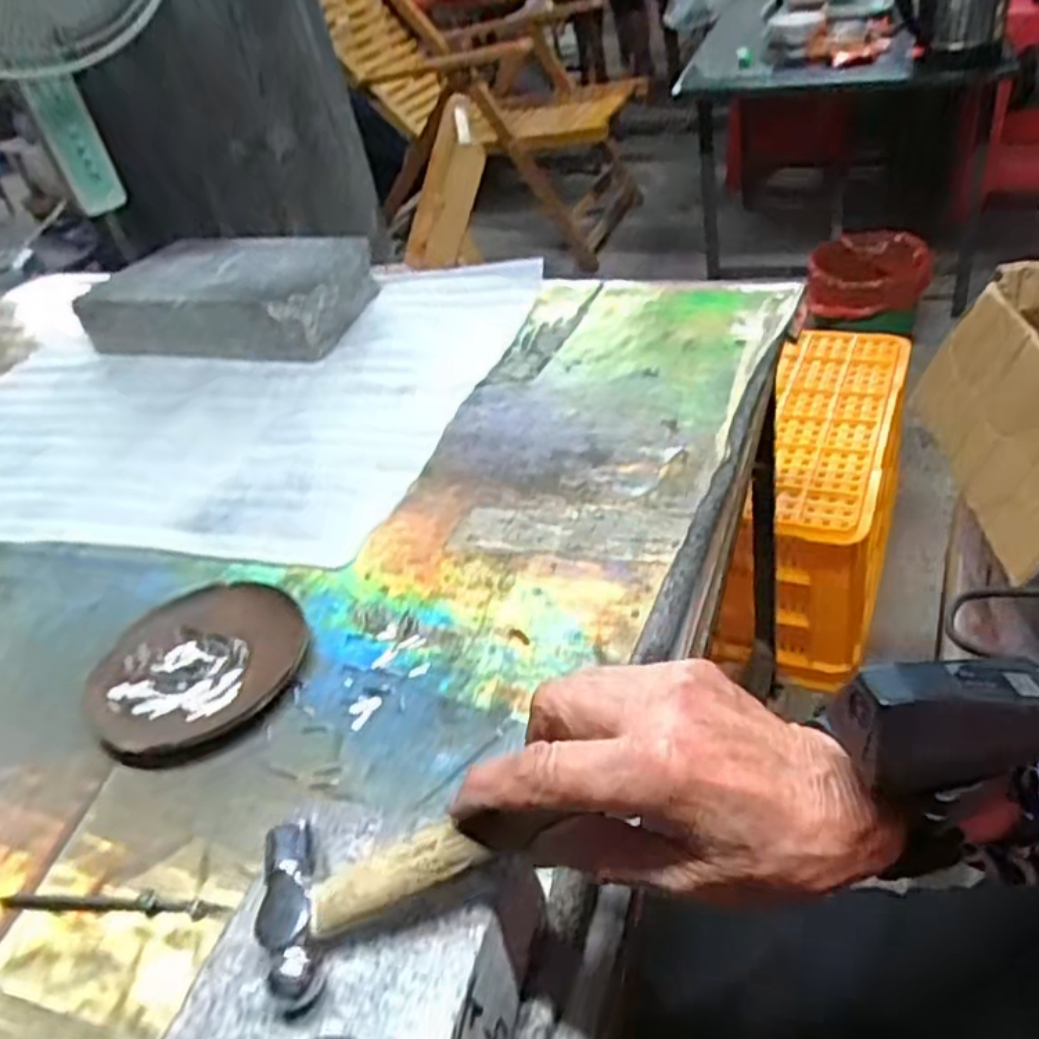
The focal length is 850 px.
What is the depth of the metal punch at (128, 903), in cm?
37.3
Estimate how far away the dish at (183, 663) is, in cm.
47.3
